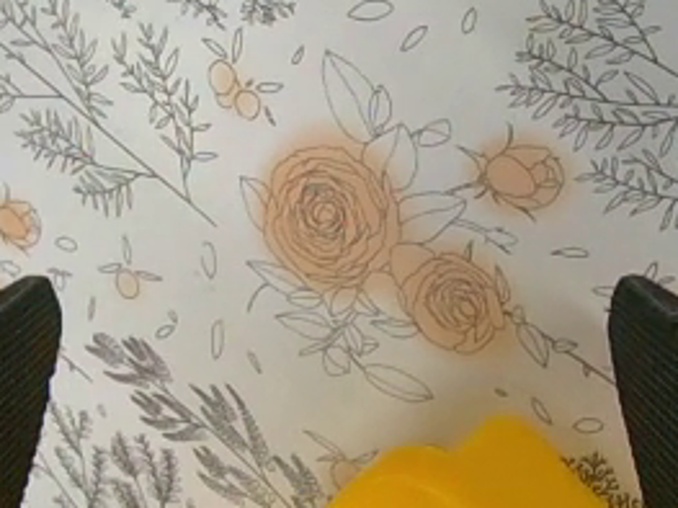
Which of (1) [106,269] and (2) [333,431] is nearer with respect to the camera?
(2) [333,431]

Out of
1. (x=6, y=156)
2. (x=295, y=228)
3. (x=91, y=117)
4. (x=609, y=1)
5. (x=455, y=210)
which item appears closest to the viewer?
(x=609, y=1)

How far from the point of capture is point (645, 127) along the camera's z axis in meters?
0.227

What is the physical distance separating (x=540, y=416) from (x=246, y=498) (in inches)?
4.06

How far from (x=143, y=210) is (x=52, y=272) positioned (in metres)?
0.046

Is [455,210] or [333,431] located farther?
[333,431]

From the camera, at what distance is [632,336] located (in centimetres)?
14.2

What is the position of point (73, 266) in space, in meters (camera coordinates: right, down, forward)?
(-0.085, 0.004, 0.324)

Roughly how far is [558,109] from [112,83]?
0.437 ft

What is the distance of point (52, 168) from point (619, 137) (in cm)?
17.6

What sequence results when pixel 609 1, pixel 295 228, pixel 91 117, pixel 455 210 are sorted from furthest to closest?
1. pixel 91 117
2. pixel 295 228
3. pixel 455 210
4. pixel 609 1

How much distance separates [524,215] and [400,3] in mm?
60

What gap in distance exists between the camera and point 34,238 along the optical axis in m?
0.329

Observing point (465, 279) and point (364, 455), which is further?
point (364, 455)

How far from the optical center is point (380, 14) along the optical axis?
24.9 centimetres

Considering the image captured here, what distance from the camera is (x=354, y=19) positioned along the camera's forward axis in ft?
0.830

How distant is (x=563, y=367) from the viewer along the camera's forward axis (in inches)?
10.04

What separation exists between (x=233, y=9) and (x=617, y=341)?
15.8 cm

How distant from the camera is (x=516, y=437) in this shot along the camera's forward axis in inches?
10.19

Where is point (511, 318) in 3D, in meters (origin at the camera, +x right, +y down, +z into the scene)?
(0.044, 0.016, 0.258)

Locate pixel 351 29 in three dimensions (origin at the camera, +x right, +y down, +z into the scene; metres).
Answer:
(0.003, -0.057, 0.254)

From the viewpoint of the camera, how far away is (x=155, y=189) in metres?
0.300

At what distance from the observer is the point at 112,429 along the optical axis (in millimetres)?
338
